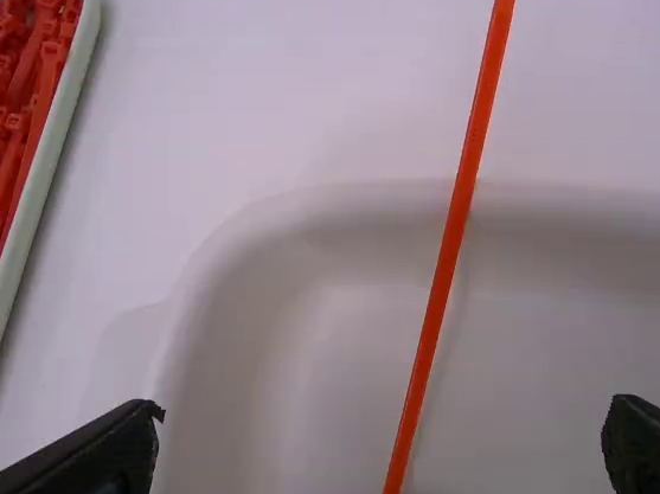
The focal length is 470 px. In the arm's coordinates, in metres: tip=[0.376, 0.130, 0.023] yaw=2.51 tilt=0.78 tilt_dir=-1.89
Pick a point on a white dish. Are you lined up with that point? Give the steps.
White dish: at (19, 239)
Where the gripper would land if lowered vertically: (439, 411)
Gap right in the picture ≈ -0.191 m
Gap up in the picture ≈ 0.075 m
Picture right, in the arm's axes = (cos(yaw), sin(yaw)) = (cos(2.51), sin(2.51)) = (-0.807, 0.590)
Picture up, in the arm's axes = (-sin(yaw), cos(yaw)) = (-0.590, -0.807)
Move = gap right · picture right + gap up · picture up = -0.191 · (-0.807, 0.590) + 0.075 · (-0.590, -0.807) = (0.110, -0.173) m
New position = tip + move = (0.376, 0.130) + (0.110, -0.173) = (0.486, -0.043) m
Distance to move = √(0.110² + (-0.173)²) = 0.205 m
Lined up (within 0.02 m)? 0.205 ≥ 0.02, so no
